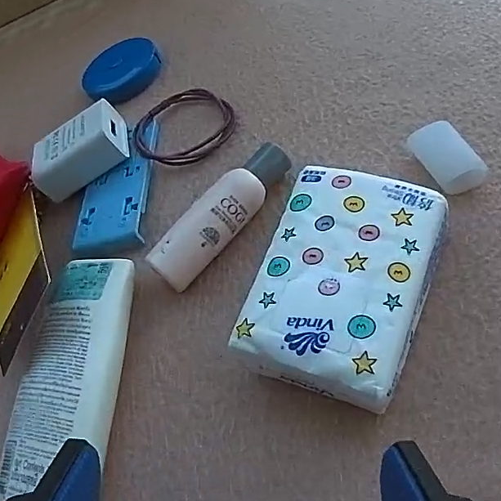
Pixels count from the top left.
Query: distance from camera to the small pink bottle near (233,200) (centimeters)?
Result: 19.3 cm
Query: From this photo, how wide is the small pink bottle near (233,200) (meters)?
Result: 0.020 m
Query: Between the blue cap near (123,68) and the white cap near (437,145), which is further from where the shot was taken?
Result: the blue cap
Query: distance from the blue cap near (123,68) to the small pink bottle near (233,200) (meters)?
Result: 0.136 m
